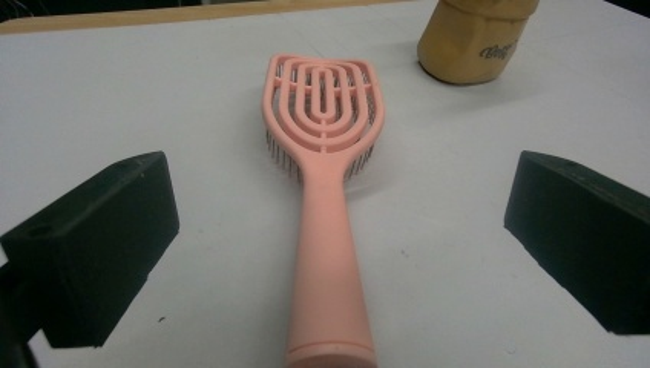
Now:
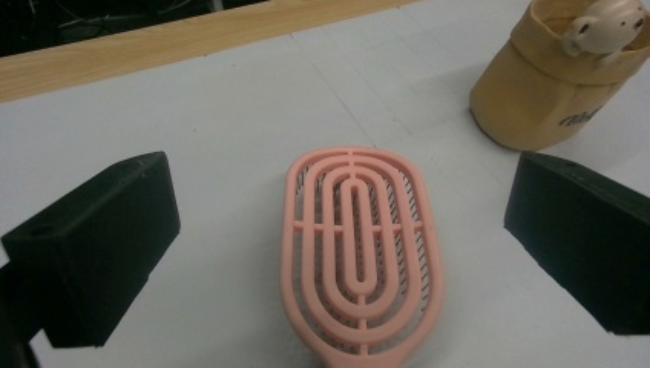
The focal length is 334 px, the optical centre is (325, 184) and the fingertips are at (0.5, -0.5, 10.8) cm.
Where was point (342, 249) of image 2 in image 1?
[310, 98]
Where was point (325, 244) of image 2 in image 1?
[297, 92]
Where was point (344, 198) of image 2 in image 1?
[313, 76]
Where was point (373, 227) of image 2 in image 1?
[334, 88]
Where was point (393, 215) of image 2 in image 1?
[349, 84]
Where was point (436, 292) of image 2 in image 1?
[379, 117]
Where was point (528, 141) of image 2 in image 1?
[459, 71]
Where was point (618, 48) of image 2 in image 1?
out of view
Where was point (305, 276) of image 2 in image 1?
[282, 109]
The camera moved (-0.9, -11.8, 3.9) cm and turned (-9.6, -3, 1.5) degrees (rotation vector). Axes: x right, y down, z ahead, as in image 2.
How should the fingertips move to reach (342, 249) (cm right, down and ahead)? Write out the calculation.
Match in image 1: (310, 98)
Lens distortion: small
Corrected for the turn = (310, 98) rotated by (9.6, 3, -1.5) degrees = (324, 35)
Parallax in y = 35 - 249 = -214 px
Pixels from centre = 35 - 184 = -149 px
Depth = (focal length × move down - pixels from centre × move ahead) / parallax = (334 × (-11.8) - (-149) × 3.9) / (-214) = (-3941.2 - (-581.1)) / (-214) = -3360.1 / (-214) = 15.7 cm
Right of the camera = (x - centre x) × depth / focal length = (342 - 325) × 15.7 / 334 = 0.8 cm
Down from the camera = (y - centre y) × depth / focal length = (249 - 184) × 15.7 / 334 = 3.1 cm
Offset = (right, down, depth) - fingertips = (0.8, 3.1, 15.7) - (0.5, -0.5, 10.8) = (0.3, 3.6, 4.9) cm
Would closing now pinch that exact spot? no
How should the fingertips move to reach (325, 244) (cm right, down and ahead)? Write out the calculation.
Match in image 1: (297, 92)
Lens distortion: small
Corrected for the turn = (297, 92) rotated by (9.6, 3, -1.5) degrees = (310, 29)
Parallax in y = 29 - 244 = -215 px
Pixels from centre = 29 - 184 = -155 px
Depth = (focal length × move down - pixels from centre × move ahead) / parallax = (334 × (-11.8) - (-155) × 3.9) / (-215) = (-3941.2 - (-604.5)) / (-215) = -3336.7 / (-215) = 15.5 cm
Right of the camera = (x - centre x) × depth / focal length = (325 - 325) × 15.5 / 334 = 0.0 cm
Down from the camera = (y - centre y) × depth / focal length = (244 - 184) × 15.5 / 334 = 2.8 cm
Offset = (right, down, depth) - fingertips = (0.0, 2.8, 15.5) - (0.5, -0.5, 10.8) = (-0.5, 3.3, 4.7) cm
Would closing now pinch that exact spot? no
